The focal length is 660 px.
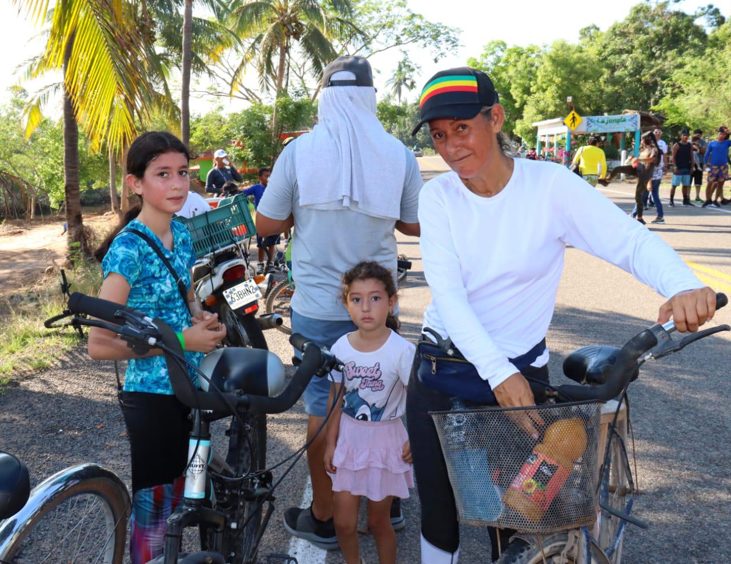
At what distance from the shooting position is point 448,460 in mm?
1914

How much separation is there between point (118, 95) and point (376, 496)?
6.40 metres

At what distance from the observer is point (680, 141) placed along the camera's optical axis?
1747 cm

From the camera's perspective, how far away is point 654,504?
11.8ft

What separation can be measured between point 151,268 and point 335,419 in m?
1.09

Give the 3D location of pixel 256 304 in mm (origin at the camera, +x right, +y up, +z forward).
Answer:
(-869, -180, 5246)

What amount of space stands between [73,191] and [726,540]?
9.87 m

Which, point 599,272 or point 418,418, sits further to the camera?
point 599,272

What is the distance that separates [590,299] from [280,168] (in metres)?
5.89

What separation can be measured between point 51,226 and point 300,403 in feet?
104

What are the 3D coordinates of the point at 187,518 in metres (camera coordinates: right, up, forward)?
(-0.55, -0.73, 2.04)

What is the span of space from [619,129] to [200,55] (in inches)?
895

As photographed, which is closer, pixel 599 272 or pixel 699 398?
pixel 699 398

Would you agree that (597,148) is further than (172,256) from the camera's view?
Yes

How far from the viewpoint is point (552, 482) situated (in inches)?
70.4

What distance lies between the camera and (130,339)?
1.80 metres

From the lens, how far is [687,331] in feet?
5.37

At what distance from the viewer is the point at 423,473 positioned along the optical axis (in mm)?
2277

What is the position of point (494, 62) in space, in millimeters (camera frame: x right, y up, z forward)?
(13608, 23204, 69375)

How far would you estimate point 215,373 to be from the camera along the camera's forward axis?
214cm

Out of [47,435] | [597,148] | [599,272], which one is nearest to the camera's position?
[47,435]

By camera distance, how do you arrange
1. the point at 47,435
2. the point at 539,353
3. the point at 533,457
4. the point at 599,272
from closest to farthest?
the point at 533,457 → the point at 539,353 → the point at 47,435 → the point at 599,272

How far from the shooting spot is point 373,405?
293 centimetres
